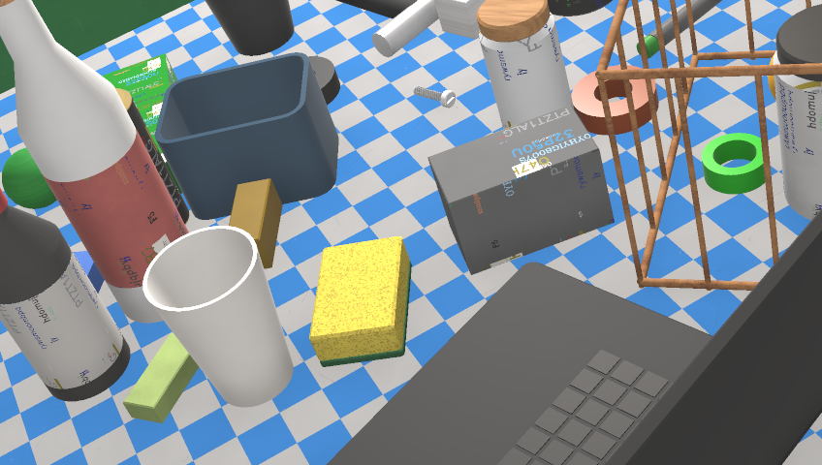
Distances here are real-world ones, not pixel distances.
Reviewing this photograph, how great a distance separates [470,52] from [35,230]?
457 millimetres

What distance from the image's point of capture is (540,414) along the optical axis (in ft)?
2.662

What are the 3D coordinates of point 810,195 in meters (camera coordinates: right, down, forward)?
(0.277, -0.026, 0.868)

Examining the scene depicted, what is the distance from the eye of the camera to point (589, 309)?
0.868m

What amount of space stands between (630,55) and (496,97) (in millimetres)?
158

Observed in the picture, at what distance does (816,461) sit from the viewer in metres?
0.746

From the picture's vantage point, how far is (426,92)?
1117mm

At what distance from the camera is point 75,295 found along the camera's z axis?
90.7 centimetres

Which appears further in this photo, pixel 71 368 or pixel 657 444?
pixel 71 368

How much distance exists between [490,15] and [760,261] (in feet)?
0.910

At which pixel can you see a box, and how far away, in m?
(522, 189), 0.903 m

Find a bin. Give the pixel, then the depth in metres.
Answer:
(250,146), 1.027 metres

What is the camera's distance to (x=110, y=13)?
4.844 feet

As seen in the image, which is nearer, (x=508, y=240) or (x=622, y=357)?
(x=622, y=357)

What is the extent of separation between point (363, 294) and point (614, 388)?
0.202m

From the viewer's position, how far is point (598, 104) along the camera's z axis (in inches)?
40.35

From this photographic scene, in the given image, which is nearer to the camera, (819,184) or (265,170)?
(819,184)

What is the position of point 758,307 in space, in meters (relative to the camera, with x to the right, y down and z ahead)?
(0.152, 0.033, 0.548)

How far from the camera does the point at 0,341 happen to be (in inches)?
40.58
